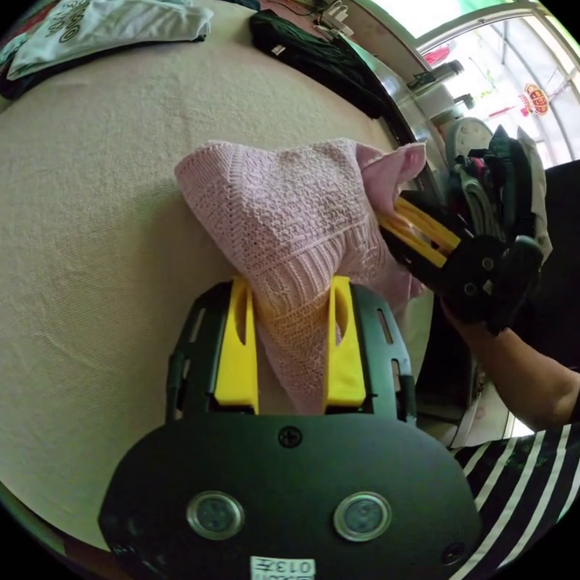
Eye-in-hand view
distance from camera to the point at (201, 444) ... 0.04 m
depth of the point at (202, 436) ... 0.05 m
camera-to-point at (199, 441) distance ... 0.05 m
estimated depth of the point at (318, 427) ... 0.05 m
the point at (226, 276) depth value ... 0.12 m
